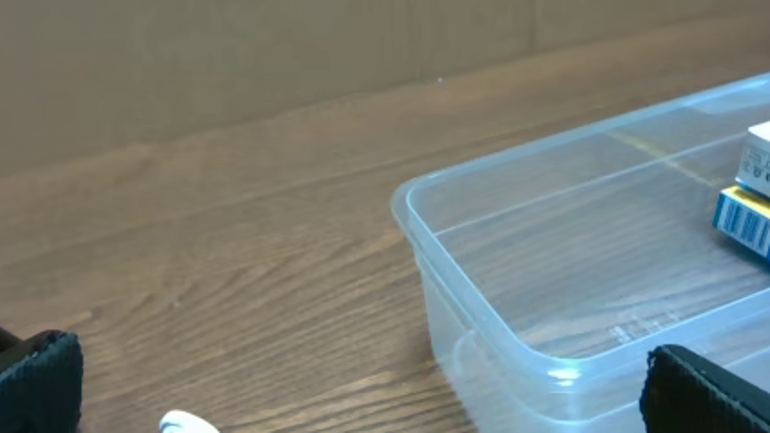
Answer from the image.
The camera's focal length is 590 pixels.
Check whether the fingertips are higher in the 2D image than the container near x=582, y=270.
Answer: No
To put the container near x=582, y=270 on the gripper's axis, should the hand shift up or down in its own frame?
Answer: Down
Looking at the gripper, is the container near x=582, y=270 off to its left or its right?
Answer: Right
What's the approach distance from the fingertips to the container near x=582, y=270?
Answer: About 21.5 cm
